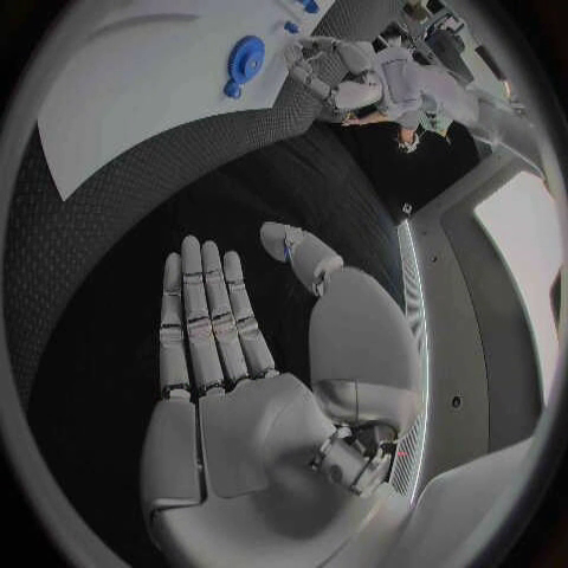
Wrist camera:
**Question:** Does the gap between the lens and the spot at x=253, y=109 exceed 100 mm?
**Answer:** yep

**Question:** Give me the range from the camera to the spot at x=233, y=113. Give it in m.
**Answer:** 0.209 m

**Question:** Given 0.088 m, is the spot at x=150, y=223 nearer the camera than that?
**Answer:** nope

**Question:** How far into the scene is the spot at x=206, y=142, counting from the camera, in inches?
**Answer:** 8.4 in

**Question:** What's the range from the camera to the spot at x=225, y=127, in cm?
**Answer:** 22.3 cm

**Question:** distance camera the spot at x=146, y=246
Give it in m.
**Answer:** 0.194 m

